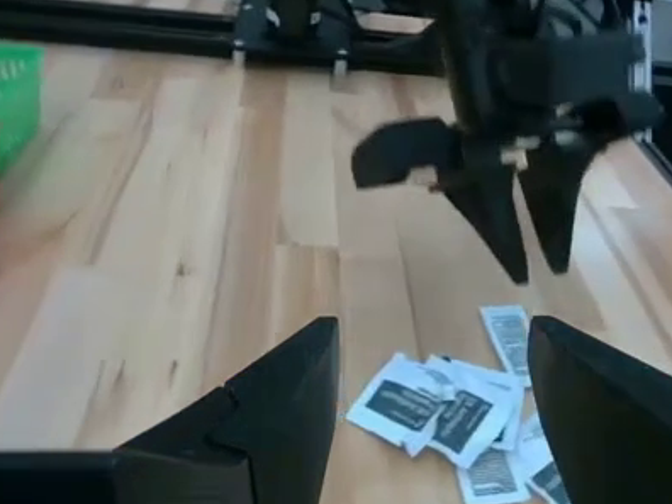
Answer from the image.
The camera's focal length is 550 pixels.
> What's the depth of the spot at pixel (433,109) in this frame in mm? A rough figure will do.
Approx. 559 mm.
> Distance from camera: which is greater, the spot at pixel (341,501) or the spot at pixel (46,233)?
The spot at pixel (46,233).
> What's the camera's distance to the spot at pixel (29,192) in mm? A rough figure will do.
Approx. 408 mm.
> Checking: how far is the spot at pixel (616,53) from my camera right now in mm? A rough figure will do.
Approx. 254 mm.
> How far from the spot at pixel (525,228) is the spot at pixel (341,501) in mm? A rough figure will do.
Approx. 259 mm.
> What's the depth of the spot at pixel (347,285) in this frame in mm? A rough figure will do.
Approx. 362 mm.
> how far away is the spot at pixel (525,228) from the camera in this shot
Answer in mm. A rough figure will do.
Approx. 423 mm.
